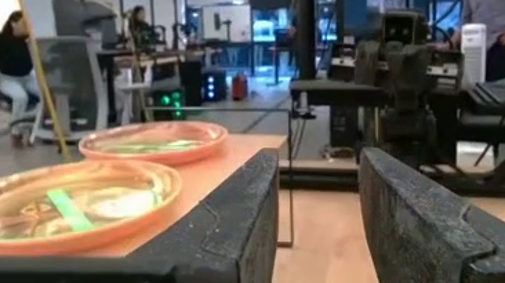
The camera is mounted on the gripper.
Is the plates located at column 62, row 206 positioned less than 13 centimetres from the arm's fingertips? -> No
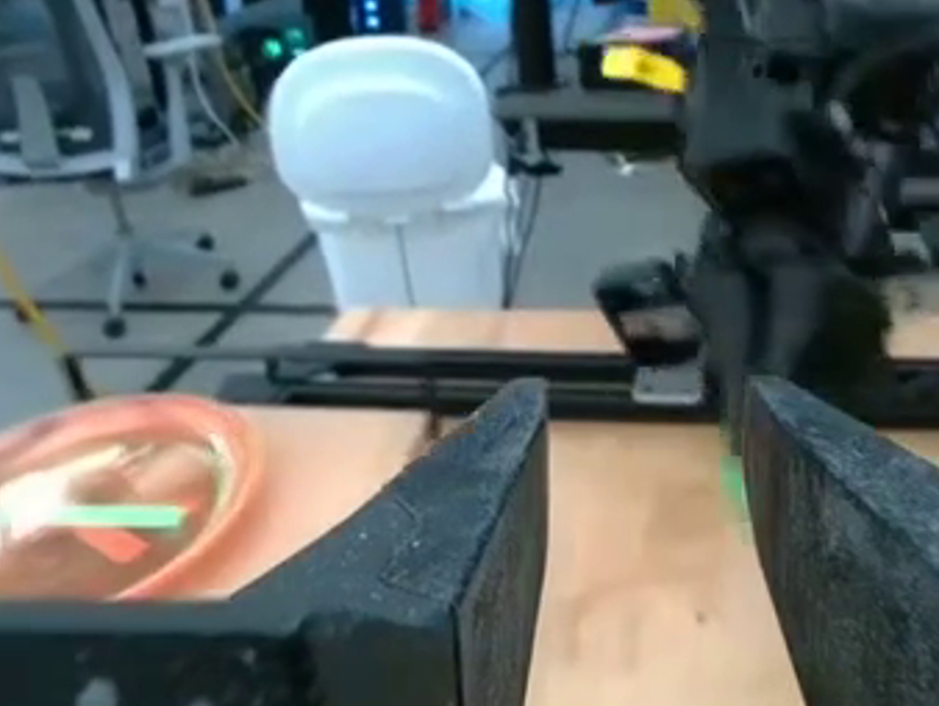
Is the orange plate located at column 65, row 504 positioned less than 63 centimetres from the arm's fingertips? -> Yes
